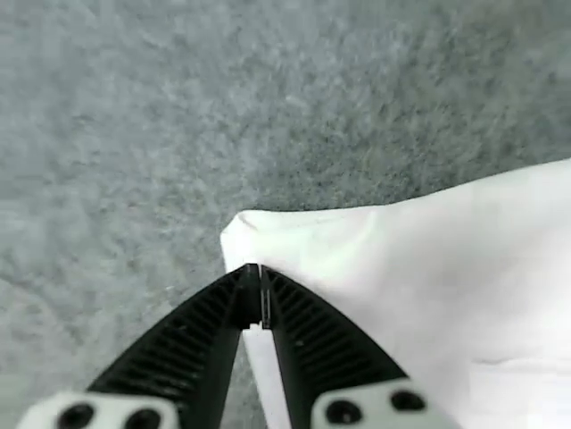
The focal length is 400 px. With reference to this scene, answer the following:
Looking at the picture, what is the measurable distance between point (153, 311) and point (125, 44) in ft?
0.29

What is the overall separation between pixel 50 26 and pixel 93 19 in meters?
0.01

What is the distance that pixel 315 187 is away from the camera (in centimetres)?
13.5

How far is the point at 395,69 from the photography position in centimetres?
12.5

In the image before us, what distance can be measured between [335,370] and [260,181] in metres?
0.07

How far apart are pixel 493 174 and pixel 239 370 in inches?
4.53

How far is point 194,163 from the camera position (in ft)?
0.43

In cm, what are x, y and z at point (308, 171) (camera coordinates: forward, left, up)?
(13.3, -1.1, 1.3)

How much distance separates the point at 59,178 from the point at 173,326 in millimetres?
66

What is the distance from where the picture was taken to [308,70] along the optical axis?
12.3cm

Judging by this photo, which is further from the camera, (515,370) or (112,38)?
(515,370)

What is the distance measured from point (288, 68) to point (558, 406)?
0.15 metres

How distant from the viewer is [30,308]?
14.4 cm

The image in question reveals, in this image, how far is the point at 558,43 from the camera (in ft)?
0.41

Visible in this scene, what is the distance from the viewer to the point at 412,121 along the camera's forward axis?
0.13 metres

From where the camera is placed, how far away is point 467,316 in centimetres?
14.2

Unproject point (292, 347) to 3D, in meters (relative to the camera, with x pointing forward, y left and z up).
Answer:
(0.093, -0.004, -0.031)

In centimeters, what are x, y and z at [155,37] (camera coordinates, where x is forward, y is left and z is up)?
(11.8, 3.4, 5.0)

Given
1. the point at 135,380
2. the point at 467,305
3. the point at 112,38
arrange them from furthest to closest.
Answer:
1. the point at 467,305
2. the point at 112,38
3. the point at 135,380

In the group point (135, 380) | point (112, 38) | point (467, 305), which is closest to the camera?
point (135, 380)

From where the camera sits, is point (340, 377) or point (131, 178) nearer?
point (340, 377)

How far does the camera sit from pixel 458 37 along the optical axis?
123mm

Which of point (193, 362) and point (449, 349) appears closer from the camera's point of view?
point (193, 362)
